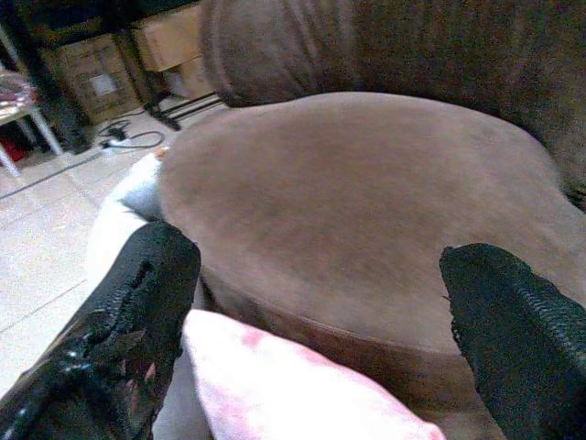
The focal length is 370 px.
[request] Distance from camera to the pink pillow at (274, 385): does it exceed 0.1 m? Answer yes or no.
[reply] Yes
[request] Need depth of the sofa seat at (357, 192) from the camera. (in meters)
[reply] 0.439 m
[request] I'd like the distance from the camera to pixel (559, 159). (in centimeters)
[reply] 45.6 cm
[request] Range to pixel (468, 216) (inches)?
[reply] 15.5 in
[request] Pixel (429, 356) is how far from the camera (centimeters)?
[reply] 33.4 cm
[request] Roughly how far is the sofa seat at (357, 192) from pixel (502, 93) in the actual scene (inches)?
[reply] 13.1 in
